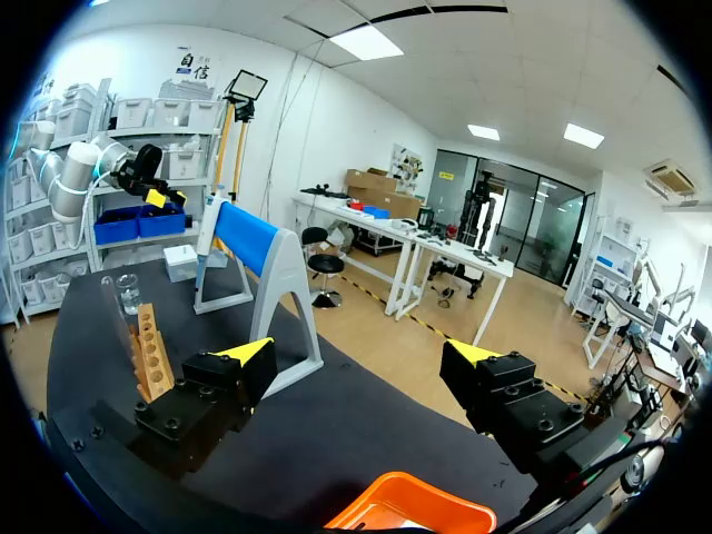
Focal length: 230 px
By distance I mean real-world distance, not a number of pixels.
> Checking: how far is the spot at pixel (435,148) from the spot at pixel (179,152)?
around 5.64 m
> What's the camera depth reading for the spot at pixel (435,148)?
around 5.34 m
> Distance of the spot at pixel (197,109) from the lens?
around 1.21 m
> how far is the spot at pixel (507,244) from the spot at pixel (407,105) in real life
around 3.70 m
> Depth reading at the spot at pixel (407,105)?
around 3.48 m
> Estimate how far from the lens the spot at pixel (483,437) is.
around 0.28 m
